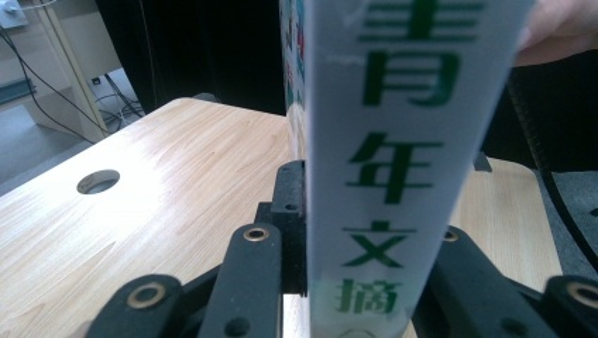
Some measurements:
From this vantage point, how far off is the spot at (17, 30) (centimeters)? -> Looks like 111.2 cm.
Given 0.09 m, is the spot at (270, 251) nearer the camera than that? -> Yep
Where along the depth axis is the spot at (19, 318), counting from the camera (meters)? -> Maybe 0.249 m.
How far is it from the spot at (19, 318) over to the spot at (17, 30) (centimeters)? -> ~133.5 cm
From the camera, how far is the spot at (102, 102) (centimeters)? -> Somewhere near 177.2 cm.
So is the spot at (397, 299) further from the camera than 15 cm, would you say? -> Nope
